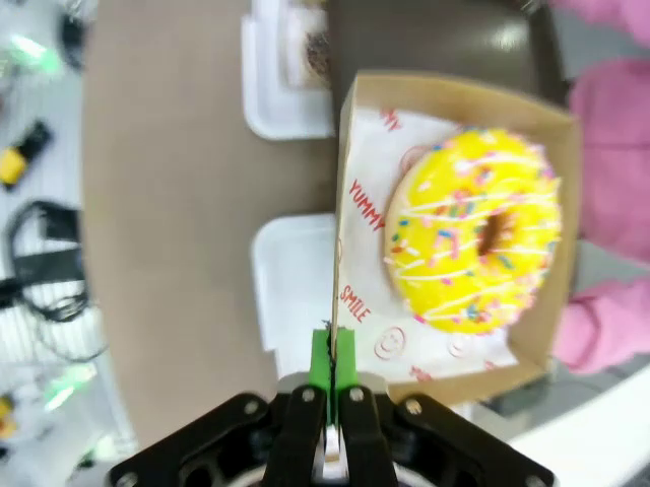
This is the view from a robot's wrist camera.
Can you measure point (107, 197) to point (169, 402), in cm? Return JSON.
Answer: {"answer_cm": 32.5}
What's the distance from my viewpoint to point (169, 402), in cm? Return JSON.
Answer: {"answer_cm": 50.9}
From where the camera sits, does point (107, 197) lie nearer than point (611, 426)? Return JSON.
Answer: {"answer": true}
